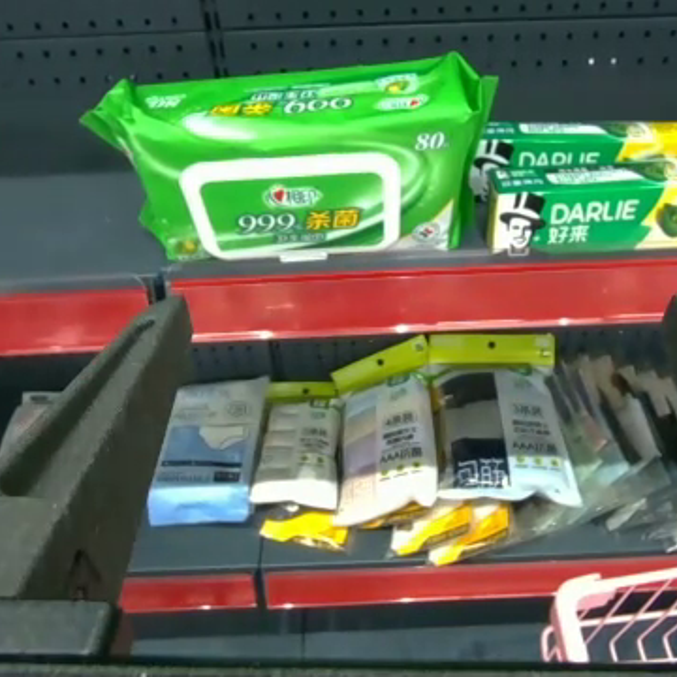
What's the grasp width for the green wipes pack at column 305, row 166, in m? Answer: 0.103 m or so.
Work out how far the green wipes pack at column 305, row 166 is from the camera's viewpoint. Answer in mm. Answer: I'd estimate 321 mm.
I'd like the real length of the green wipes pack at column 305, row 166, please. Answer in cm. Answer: Looks like 18.1 cm.
